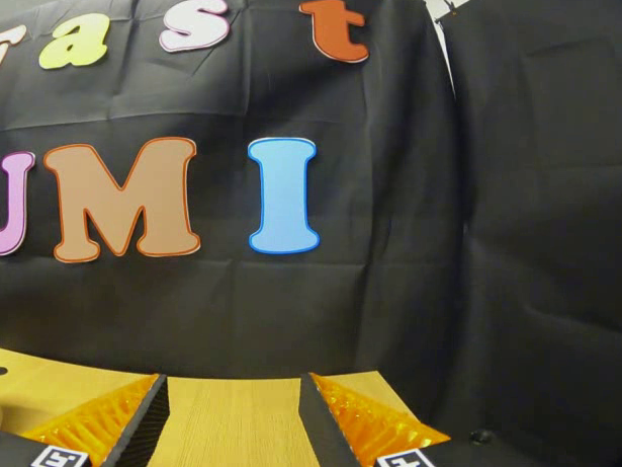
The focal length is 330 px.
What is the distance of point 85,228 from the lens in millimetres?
636

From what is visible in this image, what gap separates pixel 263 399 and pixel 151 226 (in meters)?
0.50

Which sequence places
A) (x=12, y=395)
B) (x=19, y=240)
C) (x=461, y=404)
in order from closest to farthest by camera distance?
(x=12, y=395)
(x=19, y=240)
(x=461, y=404)

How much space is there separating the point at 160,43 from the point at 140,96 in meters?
0.20

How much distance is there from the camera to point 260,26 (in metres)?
0.71

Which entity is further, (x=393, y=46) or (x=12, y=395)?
(x=393, y=46)

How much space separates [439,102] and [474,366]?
0.76 meters

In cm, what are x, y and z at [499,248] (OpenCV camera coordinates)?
(45.7, 2.9, 70.9)

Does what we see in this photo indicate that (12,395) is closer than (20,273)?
Yes

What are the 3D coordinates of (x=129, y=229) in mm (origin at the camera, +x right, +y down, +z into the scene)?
(-393, -17, 655)

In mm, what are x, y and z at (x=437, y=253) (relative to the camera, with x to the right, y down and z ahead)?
(314, 48, 780)

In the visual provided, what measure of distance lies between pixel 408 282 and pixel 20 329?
3.331ft

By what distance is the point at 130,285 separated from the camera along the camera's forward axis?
658mm

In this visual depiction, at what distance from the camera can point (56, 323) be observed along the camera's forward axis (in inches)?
24.36

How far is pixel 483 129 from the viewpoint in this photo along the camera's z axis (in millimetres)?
733

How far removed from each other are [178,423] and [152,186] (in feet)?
1.87

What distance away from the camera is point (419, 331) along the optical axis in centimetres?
77.8

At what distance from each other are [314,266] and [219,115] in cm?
43.5

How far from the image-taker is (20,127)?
59.5 centimetres

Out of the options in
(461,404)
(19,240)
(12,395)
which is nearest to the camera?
(12,395)

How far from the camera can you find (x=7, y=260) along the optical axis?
58.7cm

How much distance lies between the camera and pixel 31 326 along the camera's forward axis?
60.2 centimetres
